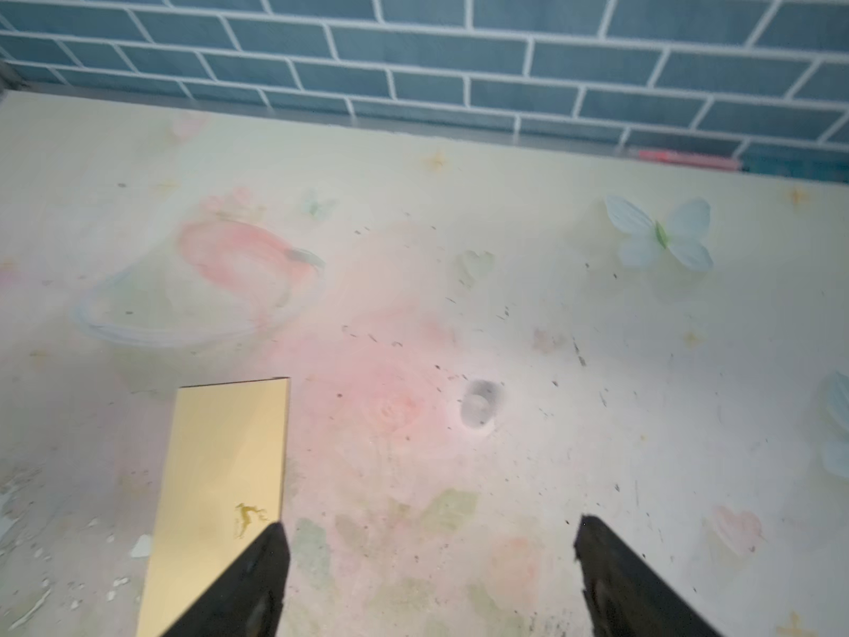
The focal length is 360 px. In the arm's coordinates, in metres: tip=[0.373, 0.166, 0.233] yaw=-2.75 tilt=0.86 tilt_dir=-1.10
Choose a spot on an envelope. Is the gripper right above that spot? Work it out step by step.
Envelope: at (218, 484)
Going straight down, the gripper lands at: (449, 506)
Error right in the picture ~ -0.204 m
Error up in the picture ~ 0.018 m
Picture right, in the arm's axes = (cos(yaw), sin(yaw)) = (cos(-2.75), sin(-2.75)) = (-0.924, -0.382)
Picture up, in the arm's axes = (-sin(yaw), cos(yaw)) = (0.382, -0.924)
Move = error right * picture right + error up * picture up = -0.204 * (-0.924, -0.382) + 0.018 * (0.382, -0.924) = (0.195, 0.061) m
Target = tip + move = (0.373, 0.166) + (0.195, 0.061) = (0.568, 0.227) m
Length of the move = sqrt(0.195**2 + 0.061**2) = 0.204 m
Lined up (within 0.02 m)? 0.204 >= 0.02, so no
